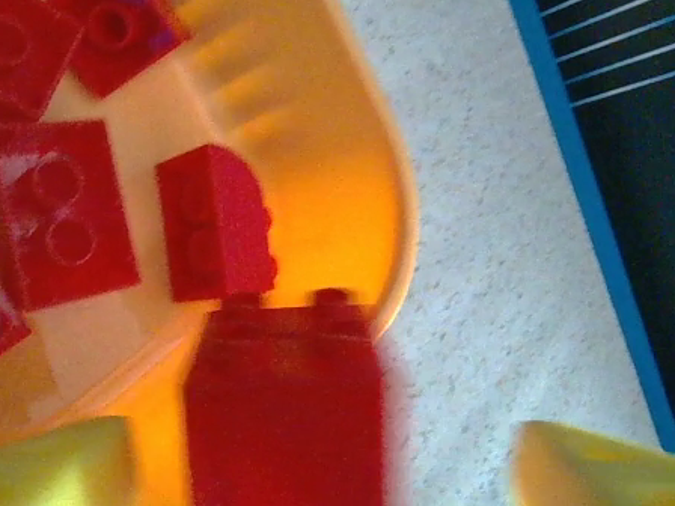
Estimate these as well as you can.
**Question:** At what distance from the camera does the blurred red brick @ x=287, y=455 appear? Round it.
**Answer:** 9 cm

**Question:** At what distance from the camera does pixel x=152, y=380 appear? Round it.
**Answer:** 18 cm

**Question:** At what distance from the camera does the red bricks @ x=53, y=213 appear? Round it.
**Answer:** 15 cm

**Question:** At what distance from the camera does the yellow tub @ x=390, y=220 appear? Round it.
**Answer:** 19 cm

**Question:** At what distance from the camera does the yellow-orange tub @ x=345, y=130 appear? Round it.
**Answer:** 19 cm

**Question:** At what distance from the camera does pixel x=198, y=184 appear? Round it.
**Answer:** 18 cm

